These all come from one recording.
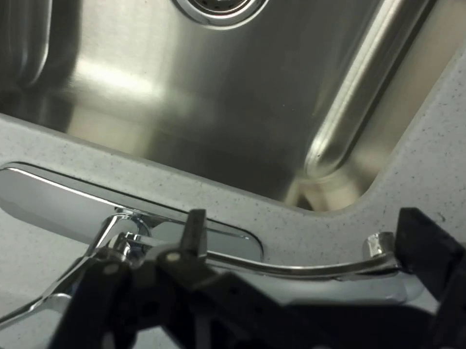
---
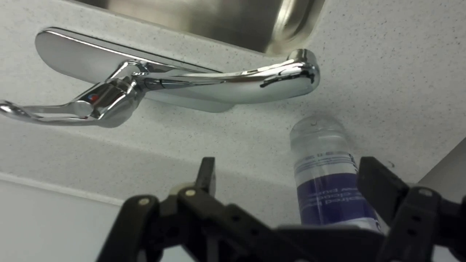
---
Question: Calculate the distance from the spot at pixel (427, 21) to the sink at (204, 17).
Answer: 24 cm

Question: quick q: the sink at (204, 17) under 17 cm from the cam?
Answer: no

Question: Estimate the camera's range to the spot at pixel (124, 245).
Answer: 9 cm

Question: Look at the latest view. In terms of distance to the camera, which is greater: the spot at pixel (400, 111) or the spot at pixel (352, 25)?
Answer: the spot at pixel (400, 111)

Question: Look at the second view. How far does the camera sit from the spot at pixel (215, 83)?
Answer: 21 cm

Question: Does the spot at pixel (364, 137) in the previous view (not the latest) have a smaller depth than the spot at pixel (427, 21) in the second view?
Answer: no

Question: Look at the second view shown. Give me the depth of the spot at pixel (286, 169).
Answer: 43 cm

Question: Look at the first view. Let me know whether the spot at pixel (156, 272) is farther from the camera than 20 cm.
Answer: no

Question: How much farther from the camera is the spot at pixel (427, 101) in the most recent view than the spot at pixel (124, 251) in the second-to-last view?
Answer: 6 cm

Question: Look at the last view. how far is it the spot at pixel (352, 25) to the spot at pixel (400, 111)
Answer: 14 cm

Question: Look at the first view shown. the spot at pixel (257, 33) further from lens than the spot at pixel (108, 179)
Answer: yes

